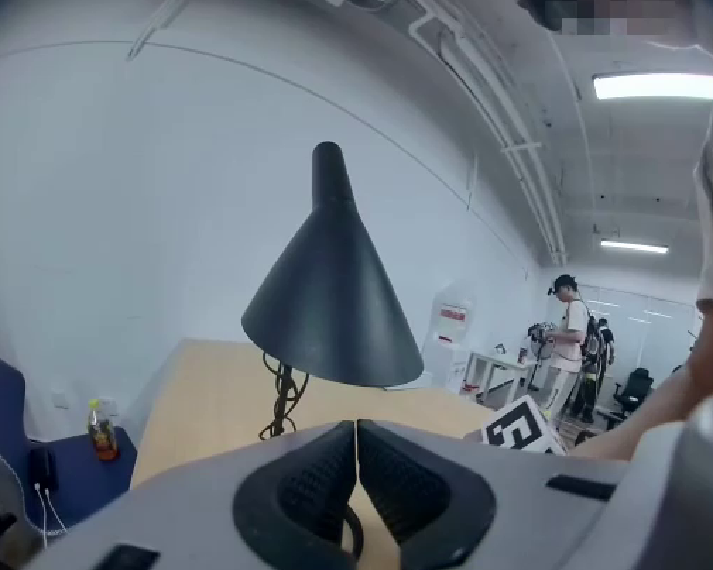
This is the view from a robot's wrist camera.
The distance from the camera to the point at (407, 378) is 120 mm.
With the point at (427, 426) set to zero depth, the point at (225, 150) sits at 286 mm.
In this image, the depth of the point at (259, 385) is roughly 551 mm.
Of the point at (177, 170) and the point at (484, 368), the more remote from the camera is the point at (484, 368).
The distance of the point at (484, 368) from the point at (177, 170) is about 3522 mm.
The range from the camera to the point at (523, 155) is 1743 mm.
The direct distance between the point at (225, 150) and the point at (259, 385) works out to 999 mm.
